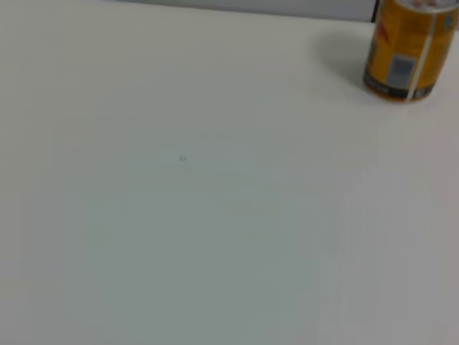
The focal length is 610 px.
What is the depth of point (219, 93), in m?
0.56
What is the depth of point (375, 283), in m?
0.42
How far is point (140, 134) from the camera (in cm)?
52.0
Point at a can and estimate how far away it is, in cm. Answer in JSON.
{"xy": [410, 49], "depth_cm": 51.0}
